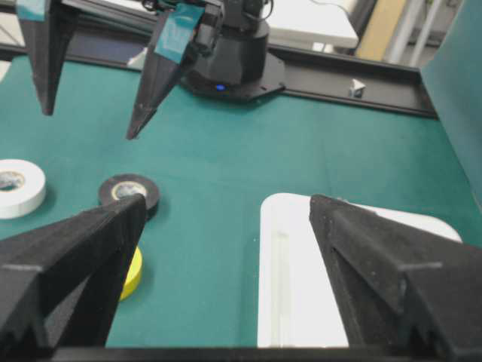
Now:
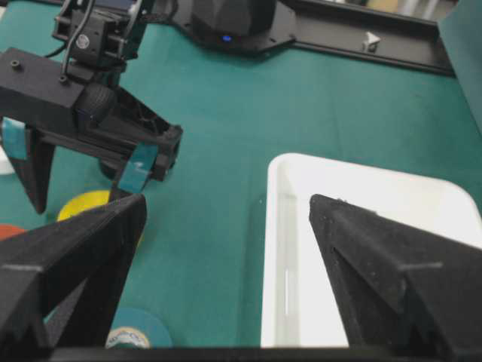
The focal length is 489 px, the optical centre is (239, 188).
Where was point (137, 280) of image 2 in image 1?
[135, 318]
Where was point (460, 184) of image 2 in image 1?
[446, 220]
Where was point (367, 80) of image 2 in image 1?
[355, 124]
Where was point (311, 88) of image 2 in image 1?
[301, 132]
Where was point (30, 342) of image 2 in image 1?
on the gripper
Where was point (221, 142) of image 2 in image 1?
[216, 184]
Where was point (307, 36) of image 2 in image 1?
[296, 84]
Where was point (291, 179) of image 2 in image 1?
[283, 219]
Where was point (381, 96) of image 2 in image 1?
[368, 139]
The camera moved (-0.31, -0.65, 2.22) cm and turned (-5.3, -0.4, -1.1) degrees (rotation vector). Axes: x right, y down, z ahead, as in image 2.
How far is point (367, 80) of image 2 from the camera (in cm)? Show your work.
In image 1: (355, 124)
Lens distortion: small
Corrected for the turn = (355, 124) rotated by (5.3, 0.4, 1.1) degrees = (362, 79)
Disparity in x = 362 − 367 = -5 px, too small to triangulate
Depth by eye ≈ 73.1 cm
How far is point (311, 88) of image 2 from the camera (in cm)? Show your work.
In image 1: (301, 132)
Lens distortion: small
Corrected for the turn = (301, 132) rotated by (5.3, 0.4, 1.1) degrees = (307, 87)
Disparity in x = 307 − 311 = -4 px, too small to triangulate
Depth by eye ≈ 68.6 cm
